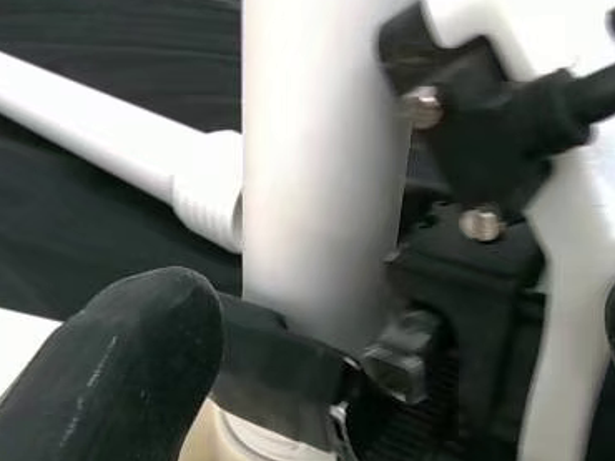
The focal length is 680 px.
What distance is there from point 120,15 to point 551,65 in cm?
45.3

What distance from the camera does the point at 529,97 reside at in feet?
0.32

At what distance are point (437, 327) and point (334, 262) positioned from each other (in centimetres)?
3.4

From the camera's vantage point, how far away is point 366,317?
165 mm

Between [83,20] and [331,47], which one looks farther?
[83,20]

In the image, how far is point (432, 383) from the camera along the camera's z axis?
13.2 centimetres

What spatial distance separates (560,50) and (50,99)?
0.27 meters

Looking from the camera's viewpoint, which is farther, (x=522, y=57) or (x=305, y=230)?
(x=305, y=230)

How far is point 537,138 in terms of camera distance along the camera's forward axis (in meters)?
0.10

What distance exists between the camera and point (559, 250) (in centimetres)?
10.9

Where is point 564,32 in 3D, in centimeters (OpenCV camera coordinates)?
(4.0, -3.1, 10.3)

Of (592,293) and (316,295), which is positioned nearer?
(592,293)

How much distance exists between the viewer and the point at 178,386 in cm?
8.4

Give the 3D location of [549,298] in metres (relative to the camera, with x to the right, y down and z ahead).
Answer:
(0.042, 0.012, 0.115)

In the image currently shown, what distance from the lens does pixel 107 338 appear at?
2.90 inches

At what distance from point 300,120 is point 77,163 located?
0.728 ft

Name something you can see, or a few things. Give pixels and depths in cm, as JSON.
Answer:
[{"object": "leg", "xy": [334, 72], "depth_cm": 13.6}]

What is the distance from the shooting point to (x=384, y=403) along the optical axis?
0.14 metres
